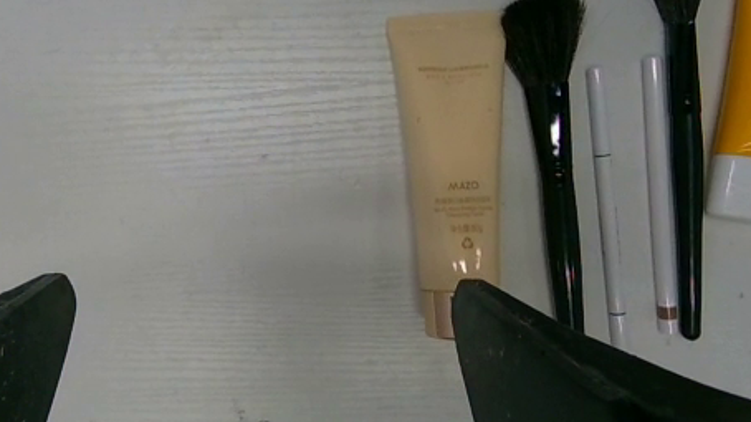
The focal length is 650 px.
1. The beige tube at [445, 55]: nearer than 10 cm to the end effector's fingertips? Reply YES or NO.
NO
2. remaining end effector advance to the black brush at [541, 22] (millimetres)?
160 mm
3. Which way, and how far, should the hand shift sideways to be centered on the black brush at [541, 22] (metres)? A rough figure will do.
Right 0.12 m
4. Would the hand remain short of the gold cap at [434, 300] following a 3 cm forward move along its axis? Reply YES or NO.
YES
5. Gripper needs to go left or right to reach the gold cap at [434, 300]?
Right
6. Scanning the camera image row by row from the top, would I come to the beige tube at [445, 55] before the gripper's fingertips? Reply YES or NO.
YES
